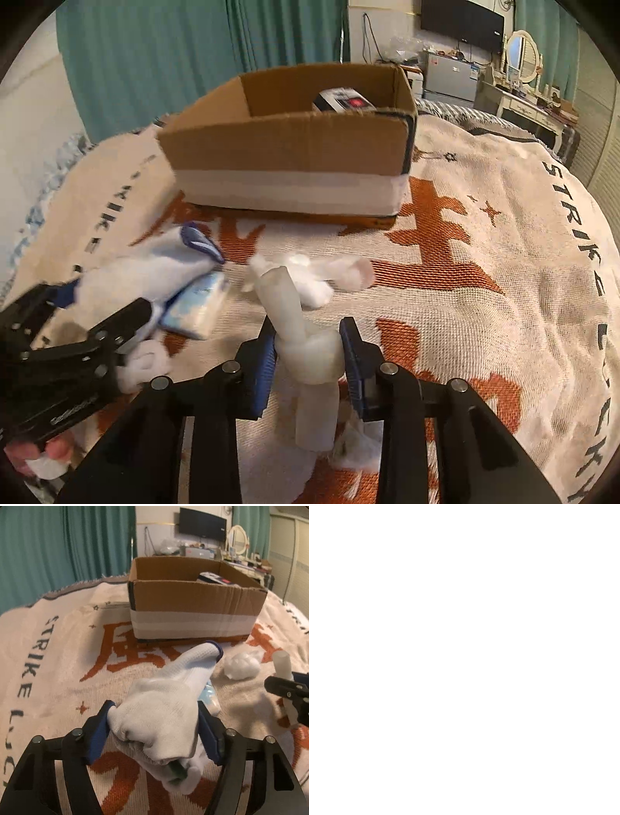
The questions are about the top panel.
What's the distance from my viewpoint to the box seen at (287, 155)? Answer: Around 15.6 centimeters.
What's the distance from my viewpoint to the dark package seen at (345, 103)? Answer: Around 18.0 centimeters.
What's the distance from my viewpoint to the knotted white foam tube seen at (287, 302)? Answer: Around 9.9 centimeters.
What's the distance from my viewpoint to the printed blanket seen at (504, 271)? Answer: Around 16.5 centimeters.
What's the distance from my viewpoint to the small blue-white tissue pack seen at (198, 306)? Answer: Around 15.6 centimeters.
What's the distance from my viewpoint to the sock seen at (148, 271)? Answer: Around 13.2 centimeters.
